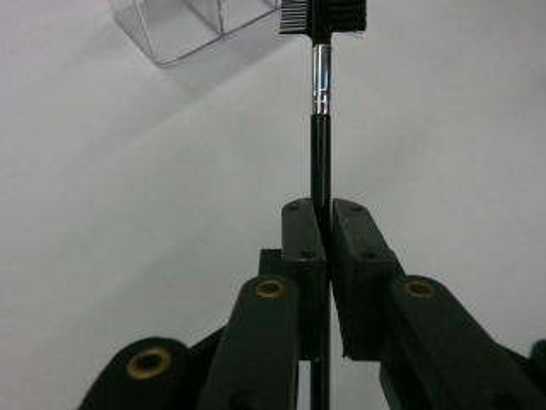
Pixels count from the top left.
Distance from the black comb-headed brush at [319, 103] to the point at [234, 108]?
My estimate is 11.6 cm.
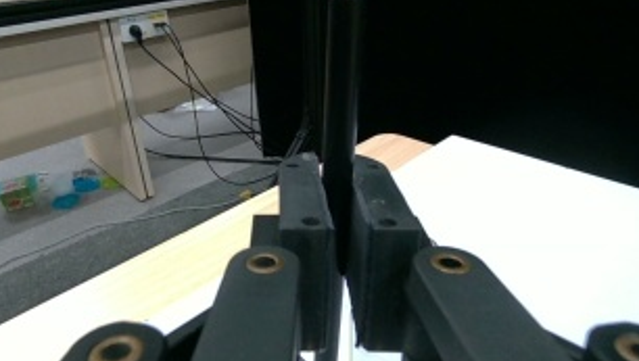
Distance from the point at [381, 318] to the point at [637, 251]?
My estimate is 31.2 cm.
